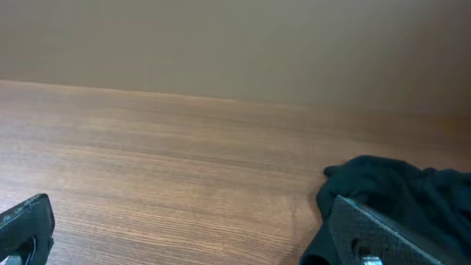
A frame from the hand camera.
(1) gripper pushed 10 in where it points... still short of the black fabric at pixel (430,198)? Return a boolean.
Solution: False
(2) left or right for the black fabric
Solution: Right.
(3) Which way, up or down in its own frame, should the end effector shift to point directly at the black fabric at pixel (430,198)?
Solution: Down.
